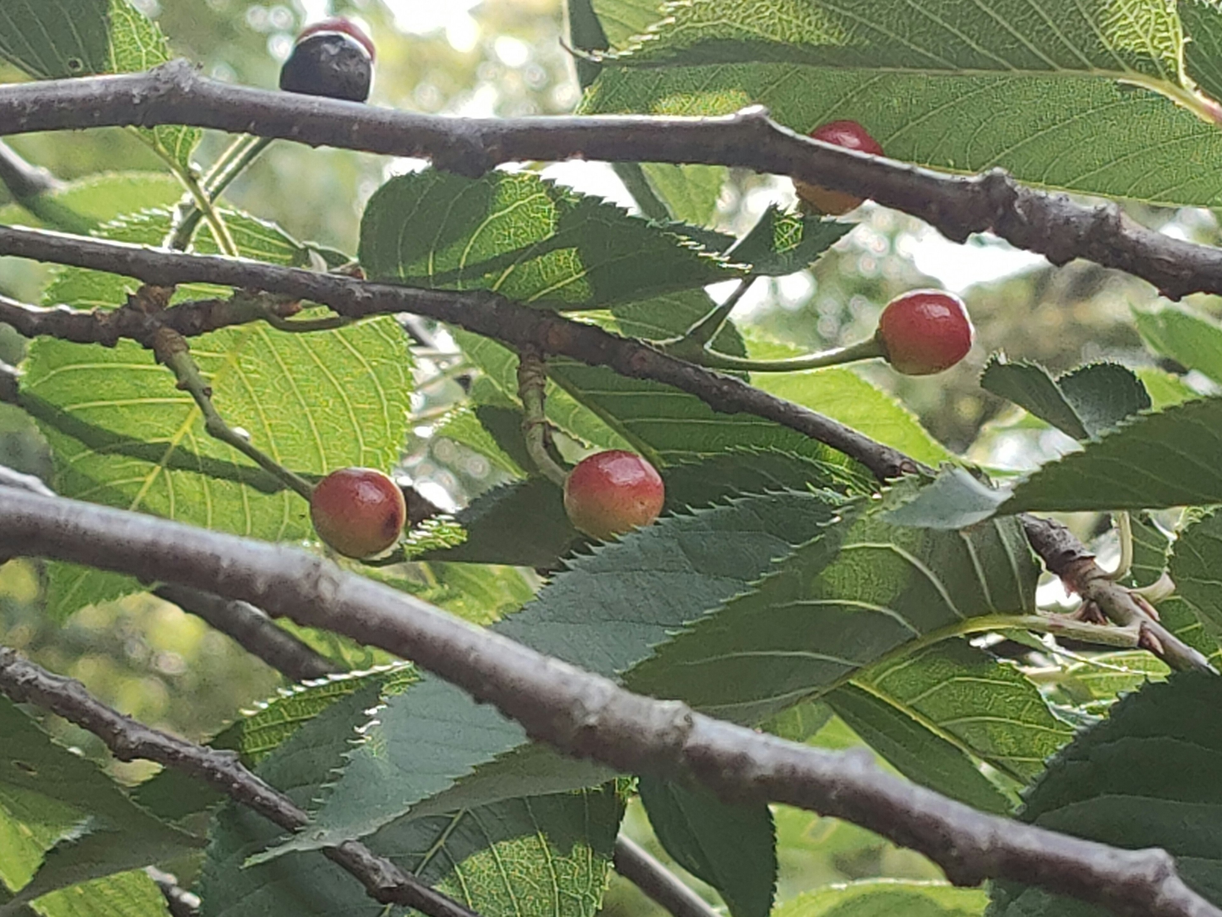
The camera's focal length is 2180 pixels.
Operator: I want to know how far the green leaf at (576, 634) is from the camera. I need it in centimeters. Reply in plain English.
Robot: Along the camera's viewing axis, the green leaf at (576, 634) is 19.0 centimeters out.
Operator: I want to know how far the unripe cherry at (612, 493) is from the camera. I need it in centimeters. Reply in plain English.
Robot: Along the camera's viewing axis, the unripe cherry at (612, 493) is 21.5 centimeters out.
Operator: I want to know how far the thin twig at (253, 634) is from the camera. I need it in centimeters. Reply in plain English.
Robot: Along the camera's viewing axis, the thin twig at (253, 634) is 27.6 centimeters out.
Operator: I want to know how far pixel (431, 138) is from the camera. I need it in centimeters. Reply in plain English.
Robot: Along the camera's viewing axis, pixel (431, 138) is 20.3 centimeters out.
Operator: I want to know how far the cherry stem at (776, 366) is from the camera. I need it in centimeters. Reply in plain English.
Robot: Along the camera's viewing axis, the cherry stem at (776, 366) is 22.6 centimeters out.
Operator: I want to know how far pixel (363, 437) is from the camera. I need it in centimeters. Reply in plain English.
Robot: Along the camera's viewing axis, pixel (363, 437) is 26.2 centimeters out.
